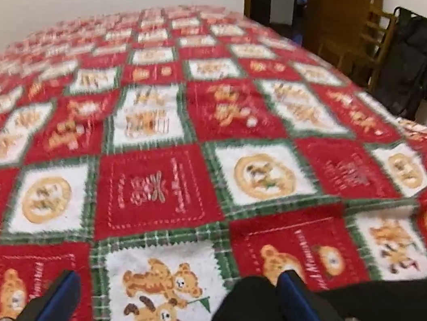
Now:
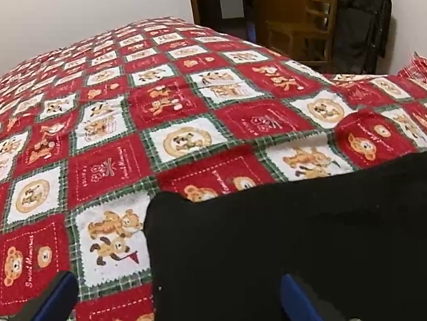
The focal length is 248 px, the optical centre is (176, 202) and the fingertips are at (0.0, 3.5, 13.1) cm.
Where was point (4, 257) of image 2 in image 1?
[0, 282]
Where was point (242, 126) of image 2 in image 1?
[327, 171]
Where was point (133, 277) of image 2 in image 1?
out of view
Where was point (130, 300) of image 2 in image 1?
out of view
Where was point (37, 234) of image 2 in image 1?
[47, 263]
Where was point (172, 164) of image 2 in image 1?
[251, 211]
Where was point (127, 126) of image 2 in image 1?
[184, 130]
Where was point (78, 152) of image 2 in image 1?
[115, 151]
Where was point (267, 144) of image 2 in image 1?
[360, 208]
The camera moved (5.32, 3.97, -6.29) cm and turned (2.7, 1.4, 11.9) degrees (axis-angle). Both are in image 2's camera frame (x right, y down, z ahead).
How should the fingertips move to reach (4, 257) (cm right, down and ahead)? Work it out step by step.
Match in image 1: (0, 282)
Lens distortion: too large to triangulate
Estimated depth ≈ 20.7 cm
Right of the camera ≈ -17.9 cm
Down from the camera ≈ 5.7 cm
Offset = (right, down, depth) - fingertips = (-17.9, 5.7, 20.7) - (0.0, 3.5, 13.1) = (-17.9, 2.2, 7.6) cm
Between the fingers? no
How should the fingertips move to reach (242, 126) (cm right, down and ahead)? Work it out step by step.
Match in image 1: (327, 171)
Lens distortion: too large to triangulate
Estimated depth ≈ 26.6 cm
Right of the camera ≈ 7.4 cm
Down from the camera ≈ -8.7 cm
Offset = (right, down, depth) - fingertips = (7.4, -8.7, 26.6) - (0.0, 3.5, 13.1) = (7.4, -12.2, 13.5) cm
Between the fingers? no
